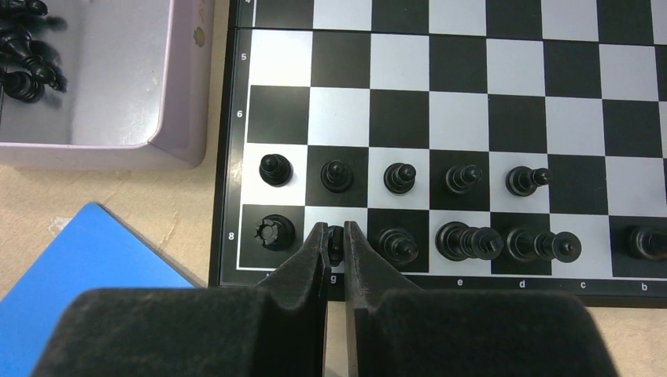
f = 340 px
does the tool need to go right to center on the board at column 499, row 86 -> yes
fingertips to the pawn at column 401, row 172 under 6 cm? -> yes
